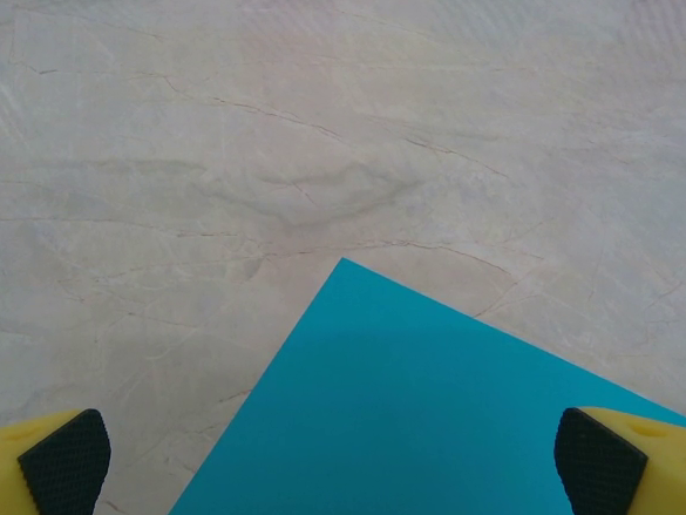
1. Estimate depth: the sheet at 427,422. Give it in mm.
Looks like 147 mm.
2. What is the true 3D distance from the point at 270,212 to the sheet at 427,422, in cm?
I get 10.4 cm.
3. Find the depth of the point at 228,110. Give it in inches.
Close to 9.2 in.
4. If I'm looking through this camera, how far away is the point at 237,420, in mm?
About 143 mm from the camera.
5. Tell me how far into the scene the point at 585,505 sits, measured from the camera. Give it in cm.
Around 8.5 cm.
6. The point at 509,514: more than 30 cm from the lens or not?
no
